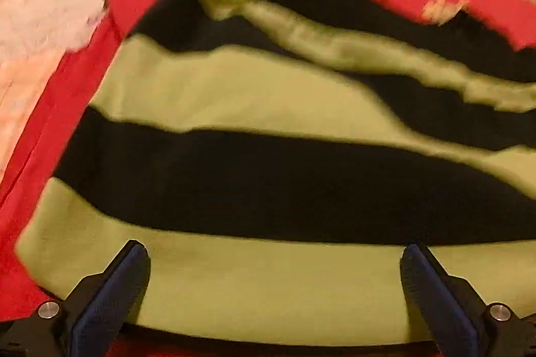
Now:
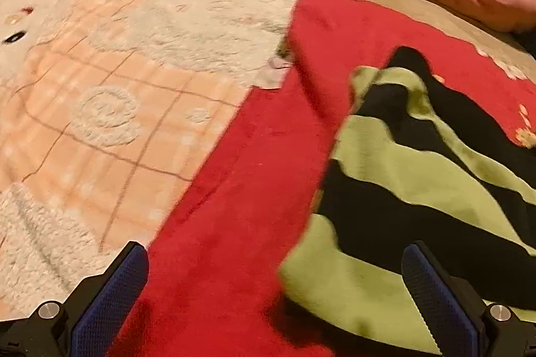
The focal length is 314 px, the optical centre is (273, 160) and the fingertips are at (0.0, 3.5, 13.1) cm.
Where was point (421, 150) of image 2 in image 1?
[206, 55]
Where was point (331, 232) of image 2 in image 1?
[72, 196]
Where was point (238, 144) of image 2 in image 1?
[42, 119]
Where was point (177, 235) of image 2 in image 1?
out of view
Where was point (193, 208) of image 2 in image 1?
[3, 200]
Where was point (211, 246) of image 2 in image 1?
[9, 235]
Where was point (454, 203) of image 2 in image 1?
[256, 109]
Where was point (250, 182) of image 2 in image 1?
[46, 156]
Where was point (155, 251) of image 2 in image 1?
out of view
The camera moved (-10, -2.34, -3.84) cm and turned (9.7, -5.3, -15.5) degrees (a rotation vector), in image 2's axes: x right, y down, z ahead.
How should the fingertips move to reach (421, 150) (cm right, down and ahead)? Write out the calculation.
Match in image 1: (206, 55)
Lens distortion: too large to triangulate
Estimated depth ~ 18.5 cm
Right of the camera ~ 9.4 cm
Down from the camera ~ -0.6 cm
From the fingertips = (right, down, depth) - fingertips = (9.4, -0.6, 18.5) - (0.0, 3.5, 13.1) = (9.4, -4.1, 5.4) cm
Between the fingers? no
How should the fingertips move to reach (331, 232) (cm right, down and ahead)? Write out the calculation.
Match in image 1: (72, 196)
Lens distortion: too large to triangulate
Estimated depth ~ 14.7 cm
Right of the camera ~ 2.8 cm
Down from the camera ~ 3.5 cm
From the fingertips = (right, down, depth) - fingertips = (2.8, 3.5, 14.7) - (0.0, 3.5, 13.1) = (2.8, 0.0, 1.6) cm
Between the fingers? no
